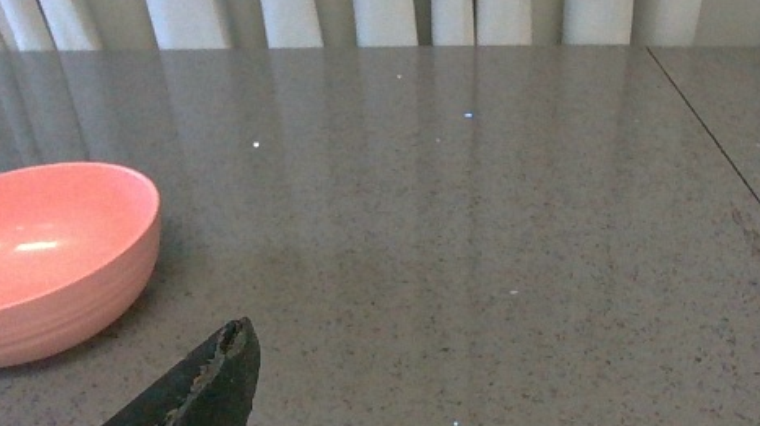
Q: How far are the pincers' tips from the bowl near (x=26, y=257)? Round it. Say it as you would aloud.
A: thirty-four centimetres
